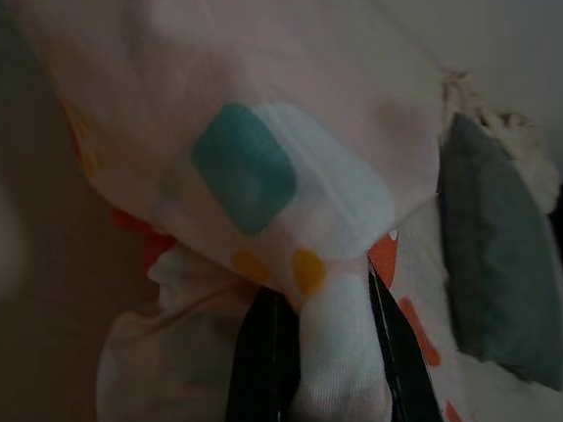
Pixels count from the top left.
(1) What's the range from the camera to the patterned pillow @ (246, 169)?
Solution: Approximately 7.2 centimeters
(2) What depth does the camera see the spot at (413, 152) at?
Solution: Approximately 10.6 centimeters
(3) Out of the spot at (309, 194) and the spot at (190, 5), which is closer in?
Solution: The spot at (309, 194)
(4) What's the depth of the spot at (211, 323) in this frame?
Solution: Approximately 10.1 centimeters
